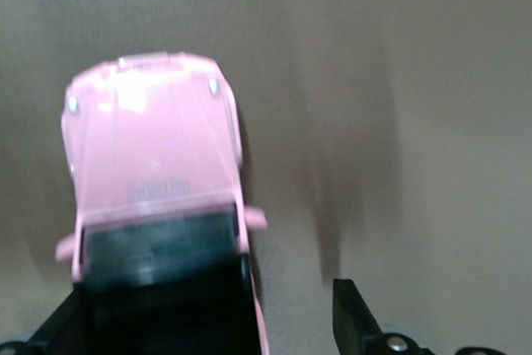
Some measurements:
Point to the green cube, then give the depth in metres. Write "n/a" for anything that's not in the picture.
n/a
